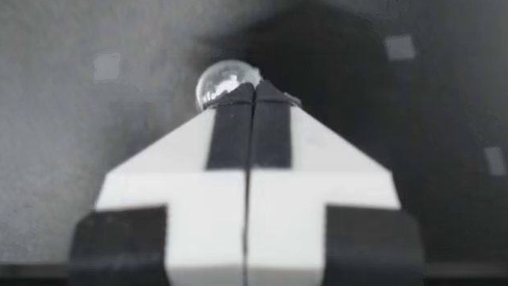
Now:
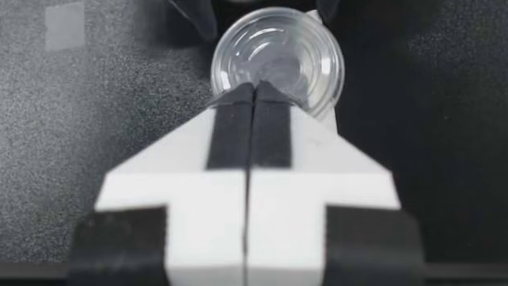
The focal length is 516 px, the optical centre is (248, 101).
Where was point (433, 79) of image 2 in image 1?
[318, 110]
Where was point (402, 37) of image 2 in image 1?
[302, 86]
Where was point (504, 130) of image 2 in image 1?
[353, 138]
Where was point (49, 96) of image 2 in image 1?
[95, 105]
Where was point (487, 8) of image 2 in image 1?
[349, 75]
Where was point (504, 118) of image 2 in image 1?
[353, 132]
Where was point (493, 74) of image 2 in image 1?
[350, 109]
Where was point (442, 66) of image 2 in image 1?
[323, 103]
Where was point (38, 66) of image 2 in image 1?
[89, 88]
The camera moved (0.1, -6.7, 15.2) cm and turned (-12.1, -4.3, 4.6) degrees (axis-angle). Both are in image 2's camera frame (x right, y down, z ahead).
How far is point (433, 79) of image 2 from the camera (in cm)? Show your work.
Same point in image 1: (318, 110)
Lens distortion: small
With the camera's turn undone = (318, 110) rotated by (12.1, 4.3, -4.6) degrees = (356, -8)
Parallax in y = -8 - 79 = -87 px
Pixels from centre = -8 - 101 = -109 px
Depth = (focal length × move down - pixels from centre × move ahead) / parallax = (516 × (-6.7) - (-109) × 15.2) / (-87) = (-3457.2 - (-1656.8)) / (-87) = -1800.4 / (-87) = 20.7 cm
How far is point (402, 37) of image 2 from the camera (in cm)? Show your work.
Same point in image 1: (302, 86)
Lens distortion: small
With the camera's turn undone = (302, 86) rotated by (12.1, 4.3, -4.6) degrees = (338, -32)
Parallax in y = -32 - 37 = -69 px
Pixels from centre = -32 - 101 = -133 px
Depth = (focal length × move down - pixels from centre × move ahead) / parallax = (516 × (-6.7) - (-133) × 15.2) / (-69) = (-3457.2 - (-2021.6)) / (-69) = -1435.6 / (-69) = 20.8 cm
